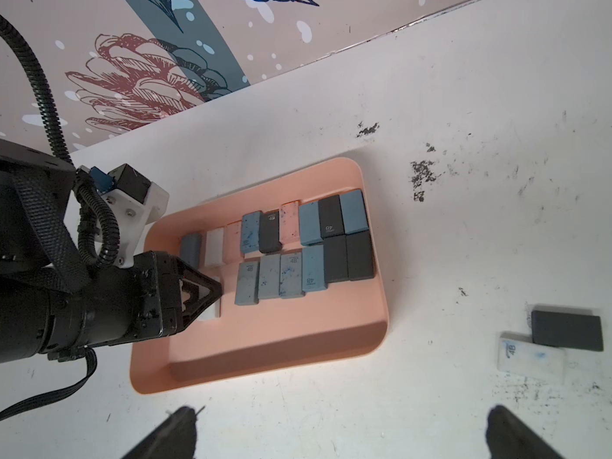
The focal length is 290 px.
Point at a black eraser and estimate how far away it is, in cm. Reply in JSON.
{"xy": [566, 330], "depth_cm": 23.0}
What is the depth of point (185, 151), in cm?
44.5
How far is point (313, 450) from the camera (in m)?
0.26
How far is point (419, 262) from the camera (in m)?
0.29
